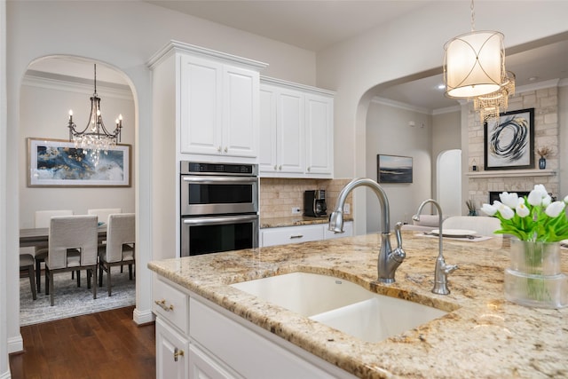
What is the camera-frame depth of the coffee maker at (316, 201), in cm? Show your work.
Edge pixels: (315, 189), (315, 217)
True size across the view ≈ 33.5 cm
Apparent size = 217 − 189 = 28 px
Focal length ≈ 360 px
Distance = focal length × true size ÷ apparent size = 360 × 33.5 ÷ 28 = 430.7 cm
